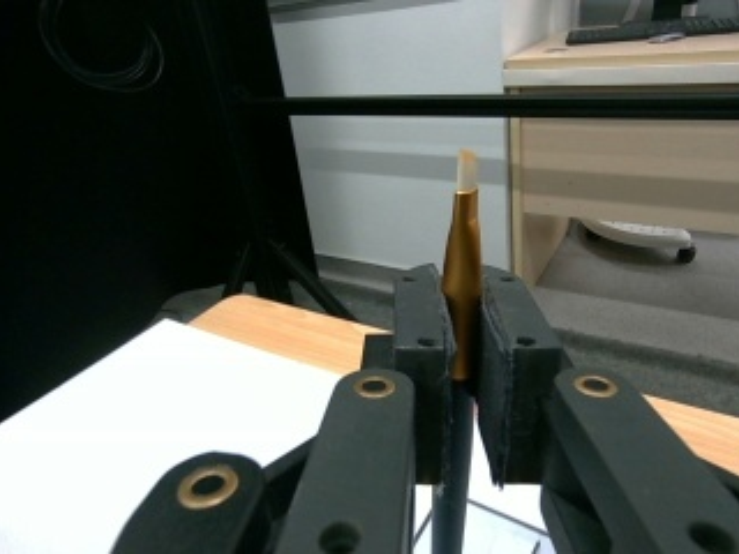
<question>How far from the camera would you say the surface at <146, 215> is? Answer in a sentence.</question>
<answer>In this image, the depth of the surface at <146, 215> is roughly 1350 mm.</answer>
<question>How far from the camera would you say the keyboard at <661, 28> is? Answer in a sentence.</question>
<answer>In this image, the depth of the keyboard at <661, 28> is roughly 1248 mm.</answer>
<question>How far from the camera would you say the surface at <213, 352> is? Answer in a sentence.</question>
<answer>In this image, the depth of the surface at <213, 352> is roughly 517 mm.</answer>
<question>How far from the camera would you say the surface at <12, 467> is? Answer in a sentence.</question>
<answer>In this image, the depth of the surface at <12, 467> is roughly 420 mm.</answer>
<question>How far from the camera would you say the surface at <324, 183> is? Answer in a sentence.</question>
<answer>In this image, the depth of the surface at <324, 183> is roughly 1685 mm.</answer>
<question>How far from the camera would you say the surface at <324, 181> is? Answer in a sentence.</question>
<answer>In this image, the depth of the surface at <324, 181> is roughly 1678 mm.</answer>
